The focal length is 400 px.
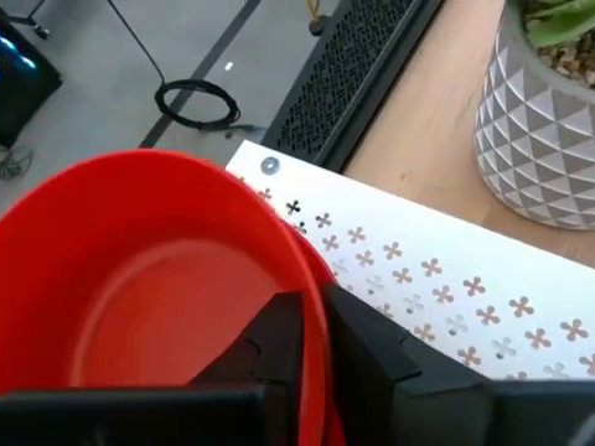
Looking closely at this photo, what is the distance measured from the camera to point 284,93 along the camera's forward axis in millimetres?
1508

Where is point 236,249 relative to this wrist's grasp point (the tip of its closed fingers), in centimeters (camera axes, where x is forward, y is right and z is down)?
(2.2, -2.3, -1.1)

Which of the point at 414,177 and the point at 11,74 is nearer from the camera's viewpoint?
the point at 414,177

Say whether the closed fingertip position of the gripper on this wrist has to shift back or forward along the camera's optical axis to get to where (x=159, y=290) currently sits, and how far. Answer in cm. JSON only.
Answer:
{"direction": "forward", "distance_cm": 3.0}

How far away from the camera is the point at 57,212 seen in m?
0.126

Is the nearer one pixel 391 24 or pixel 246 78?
pixel 391 24

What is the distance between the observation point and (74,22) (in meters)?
2.133

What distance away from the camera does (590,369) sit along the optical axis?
12.9cm

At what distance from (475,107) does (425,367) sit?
1.050 feet

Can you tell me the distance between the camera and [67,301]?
13.9cm

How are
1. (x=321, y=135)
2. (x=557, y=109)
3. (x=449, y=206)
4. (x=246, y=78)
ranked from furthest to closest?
(x=246, y=78)
(x=321, y=135)
(x=449, y=206)
(x=557, y=109)

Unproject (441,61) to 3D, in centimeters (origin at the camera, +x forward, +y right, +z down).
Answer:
(36.1, 12.6, -14.2)

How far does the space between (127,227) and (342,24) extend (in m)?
0.350

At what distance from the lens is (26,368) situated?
0.419ft

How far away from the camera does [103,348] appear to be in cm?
13.9

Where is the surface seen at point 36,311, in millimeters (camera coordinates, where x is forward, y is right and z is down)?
(132, -91, 31)

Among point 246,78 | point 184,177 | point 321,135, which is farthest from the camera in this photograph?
point 246,78

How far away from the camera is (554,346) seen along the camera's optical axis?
0.441 feet

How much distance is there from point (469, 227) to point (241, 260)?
89 millimetres

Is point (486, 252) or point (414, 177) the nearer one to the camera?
point (486, 252)

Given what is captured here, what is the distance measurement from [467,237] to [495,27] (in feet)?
0.958

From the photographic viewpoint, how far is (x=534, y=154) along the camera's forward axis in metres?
0.228

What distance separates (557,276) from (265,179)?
121 mm

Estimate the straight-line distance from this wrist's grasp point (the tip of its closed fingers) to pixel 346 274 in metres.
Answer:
0.055

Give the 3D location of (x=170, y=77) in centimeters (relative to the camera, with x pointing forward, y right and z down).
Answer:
(172.7, -56.0, -63.9)

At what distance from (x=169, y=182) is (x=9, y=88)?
2.199 m

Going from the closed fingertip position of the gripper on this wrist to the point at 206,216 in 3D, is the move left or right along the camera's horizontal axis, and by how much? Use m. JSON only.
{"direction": "left", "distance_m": 0.032}
